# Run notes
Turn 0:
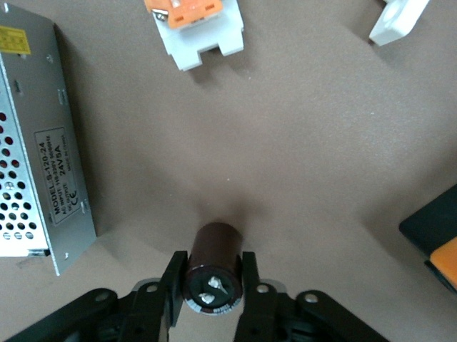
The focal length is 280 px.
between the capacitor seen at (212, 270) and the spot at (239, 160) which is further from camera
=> The spot at (239, 160)
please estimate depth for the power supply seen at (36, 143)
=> Around 126 millimetres
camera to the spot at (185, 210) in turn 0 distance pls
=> Around 166 millimetres
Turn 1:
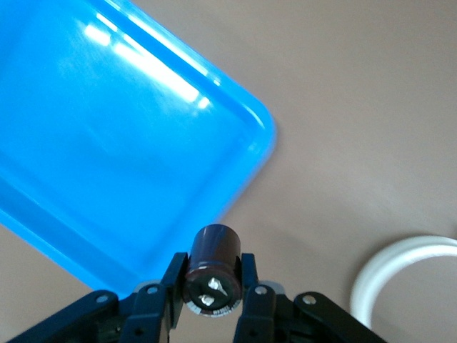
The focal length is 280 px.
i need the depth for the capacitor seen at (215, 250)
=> Around 141 millimetres
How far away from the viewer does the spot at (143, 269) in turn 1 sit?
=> Around 318 millimetres
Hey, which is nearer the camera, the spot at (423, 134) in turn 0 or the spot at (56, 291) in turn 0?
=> The spot at (423, 134) in turn 0
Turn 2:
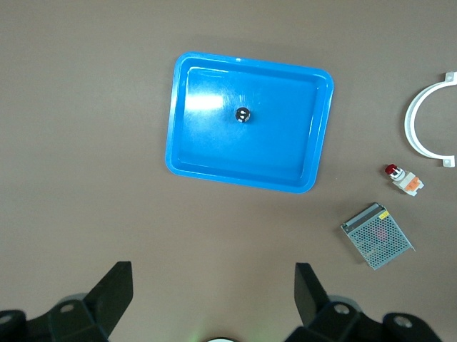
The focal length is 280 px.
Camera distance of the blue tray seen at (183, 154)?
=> Around 633 millimetres
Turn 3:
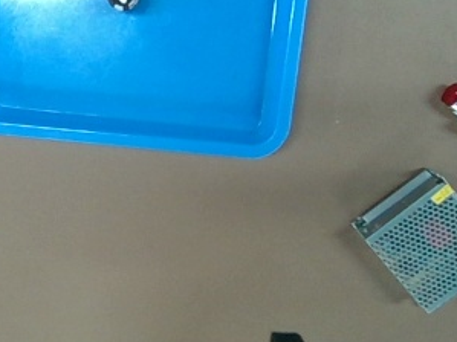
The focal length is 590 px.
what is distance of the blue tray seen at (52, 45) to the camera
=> Around 591 millimetres
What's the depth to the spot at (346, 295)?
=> Around 694 millimetres
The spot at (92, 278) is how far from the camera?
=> Around 657 millimetres
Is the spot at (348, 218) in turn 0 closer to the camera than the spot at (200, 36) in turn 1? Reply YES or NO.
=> YES
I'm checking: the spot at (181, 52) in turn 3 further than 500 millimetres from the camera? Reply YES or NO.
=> YES
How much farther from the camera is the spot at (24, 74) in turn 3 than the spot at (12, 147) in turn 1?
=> 288 millimetres
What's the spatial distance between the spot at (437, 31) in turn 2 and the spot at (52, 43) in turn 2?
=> Around 820 millimetres
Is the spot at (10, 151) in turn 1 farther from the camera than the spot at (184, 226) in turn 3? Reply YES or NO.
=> NO
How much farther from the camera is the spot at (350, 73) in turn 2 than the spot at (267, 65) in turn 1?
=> 304 millimetres
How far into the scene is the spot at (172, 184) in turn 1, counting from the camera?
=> Around 304 millimetres
